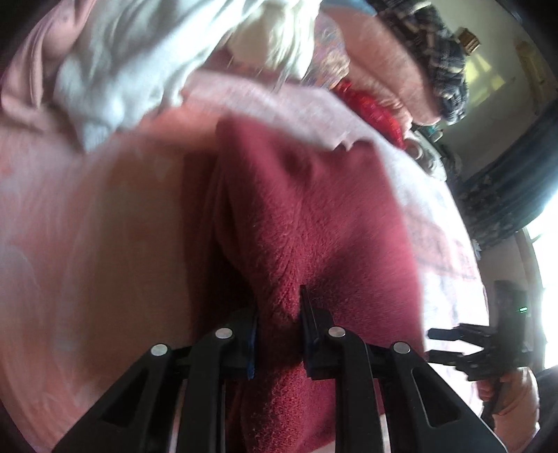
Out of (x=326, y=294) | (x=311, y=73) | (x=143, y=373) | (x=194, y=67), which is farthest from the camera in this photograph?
(x=311, y=73)

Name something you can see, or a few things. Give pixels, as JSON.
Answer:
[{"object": "maroon knit garment", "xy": [314, 227]}]

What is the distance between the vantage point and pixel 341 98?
0.521m

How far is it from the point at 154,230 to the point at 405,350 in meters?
0.180

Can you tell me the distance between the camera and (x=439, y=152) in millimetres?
1380

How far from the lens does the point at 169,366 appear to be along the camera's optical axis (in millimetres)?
56

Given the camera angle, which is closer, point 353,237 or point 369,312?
point 369,312

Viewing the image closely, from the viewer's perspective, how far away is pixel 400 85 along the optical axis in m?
0.489

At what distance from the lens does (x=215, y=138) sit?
0.741 ft

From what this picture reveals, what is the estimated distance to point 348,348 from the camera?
6.3 centimetres

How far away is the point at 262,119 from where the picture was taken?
0.917ft

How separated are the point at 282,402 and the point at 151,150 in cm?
23.9

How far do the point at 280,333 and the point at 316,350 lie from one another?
0.022 meters

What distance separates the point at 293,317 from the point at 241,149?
111 millimetres

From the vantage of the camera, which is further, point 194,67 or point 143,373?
point 194,67

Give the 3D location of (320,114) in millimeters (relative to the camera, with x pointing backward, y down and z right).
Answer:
(-392, -258, 88)

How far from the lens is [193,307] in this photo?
0.141 meters

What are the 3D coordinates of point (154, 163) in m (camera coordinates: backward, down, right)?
(-0.179, -0.073, -0.123)
